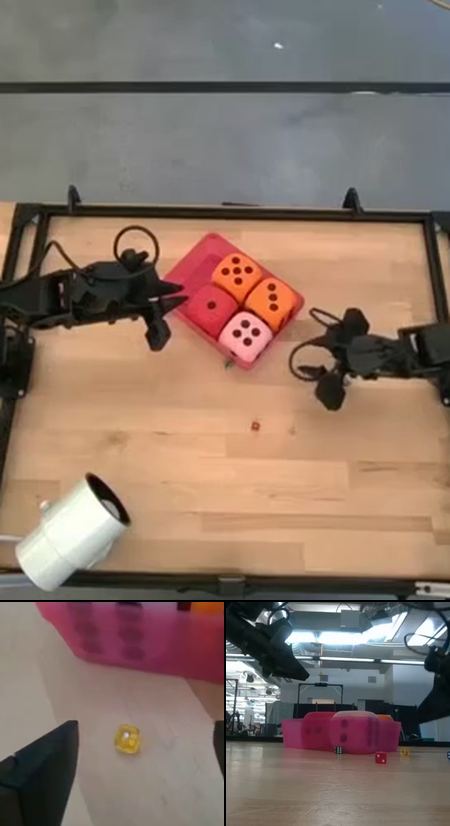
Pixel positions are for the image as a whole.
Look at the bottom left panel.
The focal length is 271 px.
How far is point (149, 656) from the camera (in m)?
0.18
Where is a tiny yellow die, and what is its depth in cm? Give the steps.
Position in the image: (126, 739)
Opposite edges: (127, 724), (127, 754)
Span in the image = 754 - 724 = 30 px
True span: about 1.8 cm
Depth = focal length * true span / span in the image = 271 * 1.8 / 30 = 16.3 cm
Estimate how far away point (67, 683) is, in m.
0.20
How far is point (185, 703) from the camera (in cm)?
18.5
